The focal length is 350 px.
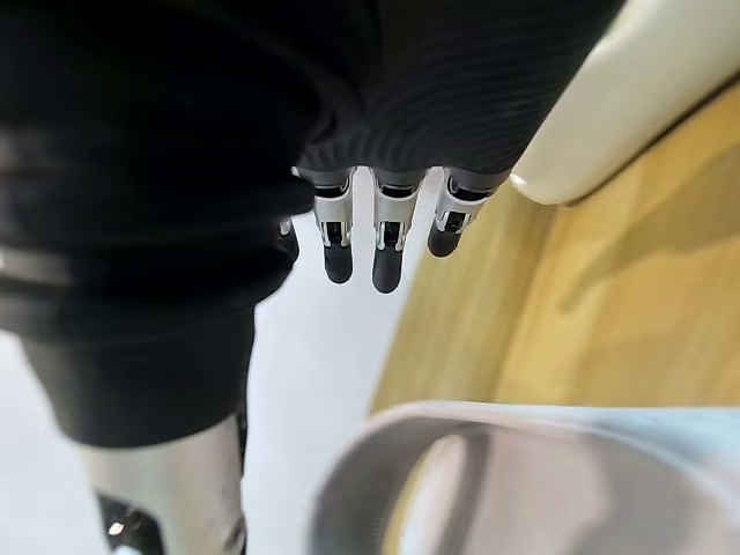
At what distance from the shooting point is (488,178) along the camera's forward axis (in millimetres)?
93

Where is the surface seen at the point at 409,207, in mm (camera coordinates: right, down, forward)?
(18, -30, 126)

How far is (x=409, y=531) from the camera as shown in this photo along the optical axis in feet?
0.435

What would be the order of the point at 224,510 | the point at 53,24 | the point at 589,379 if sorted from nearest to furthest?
the point at 53,24
the point at 224,510
the point at 589,379

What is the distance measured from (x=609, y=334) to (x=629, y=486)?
0.105 meters

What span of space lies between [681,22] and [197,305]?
0.690 ft

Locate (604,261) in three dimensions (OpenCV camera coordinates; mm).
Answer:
(127, -15, 181)

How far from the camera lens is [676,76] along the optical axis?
0.497ft

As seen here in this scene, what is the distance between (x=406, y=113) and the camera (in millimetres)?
61

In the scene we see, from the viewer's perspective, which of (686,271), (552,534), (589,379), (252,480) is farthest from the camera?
(252,480)

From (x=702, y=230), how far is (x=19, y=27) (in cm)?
19.7

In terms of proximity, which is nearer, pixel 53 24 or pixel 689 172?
pixel 53 24

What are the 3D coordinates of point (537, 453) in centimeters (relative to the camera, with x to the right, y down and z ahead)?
(5.0, 4.7, 9.9)

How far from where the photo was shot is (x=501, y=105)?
6.2cm

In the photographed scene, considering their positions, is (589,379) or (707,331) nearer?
(707,331)

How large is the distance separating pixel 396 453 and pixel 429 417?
0.020m

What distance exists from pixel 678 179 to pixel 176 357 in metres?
0.208

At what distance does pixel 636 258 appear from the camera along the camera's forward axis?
162mm

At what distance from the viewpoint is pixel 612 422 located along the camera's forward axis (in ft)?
0.246

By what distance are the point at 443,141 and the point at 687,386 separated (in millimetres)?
127

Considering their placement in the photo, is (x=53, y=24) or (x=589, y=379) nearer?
(x=53, y=24)

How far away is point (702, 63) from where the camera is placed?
14.4 centimetres

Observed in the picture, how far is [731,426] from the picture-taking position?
7.2 cm
